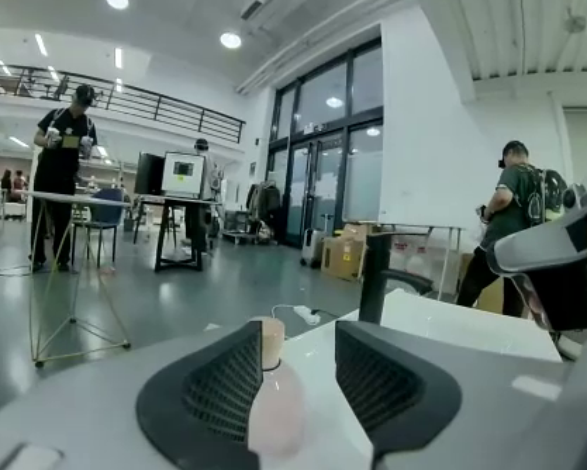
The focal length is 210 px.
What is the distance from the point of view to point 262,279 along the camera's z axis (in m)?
2.178

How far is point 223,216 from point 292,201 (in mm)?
2030

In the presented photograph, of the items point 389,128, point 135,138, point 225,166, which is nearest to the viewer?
point 389,128

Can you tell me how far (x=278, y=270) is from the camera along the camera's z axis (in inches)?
102.01

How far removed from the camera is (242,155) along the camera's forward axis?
5.662 meters

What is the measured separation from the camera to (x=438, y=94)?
7.071 feet

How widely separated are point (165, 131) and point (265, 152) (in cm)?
255.7

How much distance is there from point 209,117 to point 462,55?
18.686 feet

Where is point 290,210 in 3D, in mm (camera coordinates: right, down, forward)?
(-64, -557, 4753)

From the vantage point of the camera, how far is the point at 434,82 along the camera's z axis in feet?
7.113

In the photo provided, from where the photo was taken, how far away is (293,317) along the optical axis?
1395 mm

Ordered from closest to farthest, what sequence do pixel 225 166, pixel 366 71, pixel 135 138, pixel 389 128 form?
1. pixel 389 128
2. pixel 366 71
3. pixel 135 138
4. pixel 225 166

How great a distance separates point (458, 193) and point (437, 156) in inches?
21.31

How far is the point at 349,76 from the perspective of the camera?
11.688 feet

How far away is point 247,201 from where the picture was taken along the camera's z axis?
16.353 ft

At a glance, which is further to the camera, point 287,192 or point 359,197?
point 287,192

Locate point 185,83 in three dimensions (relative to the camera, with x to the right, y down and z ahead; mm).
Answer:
(-2927, -4026, 4556)

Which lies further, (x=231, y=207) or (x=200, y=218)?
(x=231, y=207)

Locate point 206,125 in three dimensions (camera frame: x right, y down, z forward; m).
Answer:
(-2.376, -2.939, 5.104)

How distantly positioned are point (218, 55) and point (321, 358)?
22.528 feet

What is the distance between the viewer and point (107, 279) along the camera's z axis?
4.624 ft

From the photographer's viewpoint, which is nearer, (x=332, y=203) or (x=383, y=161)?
(x=383, y=161)

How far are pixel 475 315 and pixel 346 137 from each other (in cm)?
384.2
